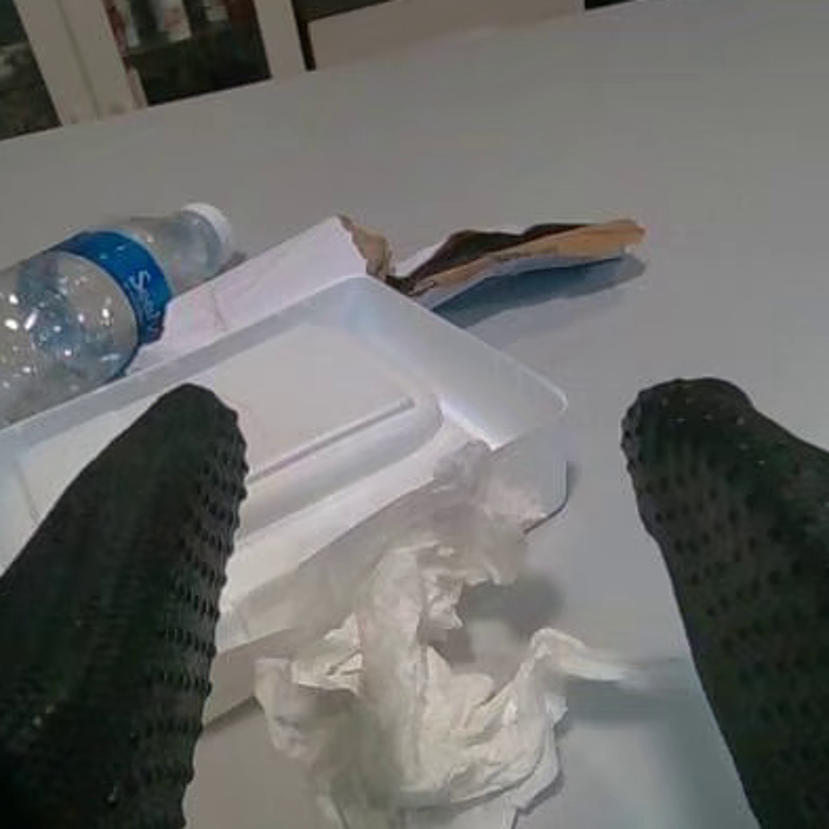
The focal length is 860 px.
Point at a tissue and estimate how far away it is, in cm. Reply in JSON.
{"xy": [423, 754], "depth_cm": 16.3}
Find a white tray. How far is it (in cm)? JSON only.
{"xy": [354, 390], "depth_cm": 23.7}
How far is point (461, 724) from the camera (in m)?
0.17
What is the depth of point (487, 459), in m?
0.20
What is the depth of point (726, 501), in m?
0.08
